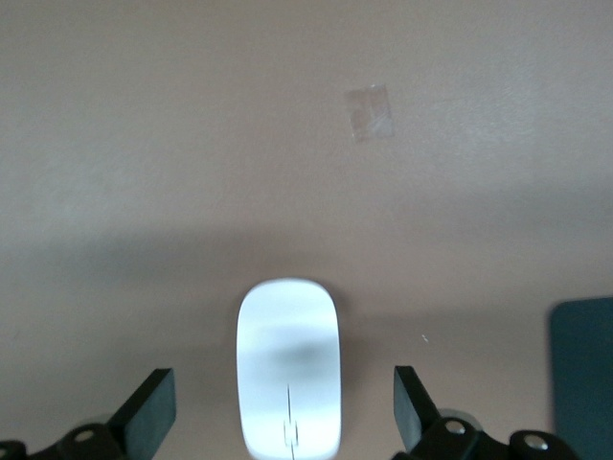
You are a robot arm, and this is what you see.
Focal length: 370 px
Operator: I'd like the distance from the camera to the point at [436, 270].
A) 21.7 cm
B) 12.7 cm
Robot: A)
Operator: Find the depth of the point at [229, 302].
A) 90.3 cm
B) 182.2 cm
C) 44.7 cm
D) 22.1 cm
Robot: D)
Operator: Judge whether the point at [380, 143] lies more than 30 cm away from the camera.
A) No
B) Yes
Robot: A)
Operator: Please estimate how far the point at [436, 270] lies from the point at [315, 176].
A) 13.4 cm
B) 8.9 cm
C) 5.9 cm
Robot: B)
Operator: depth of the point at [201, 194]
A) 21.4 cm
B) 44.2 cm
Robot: A)
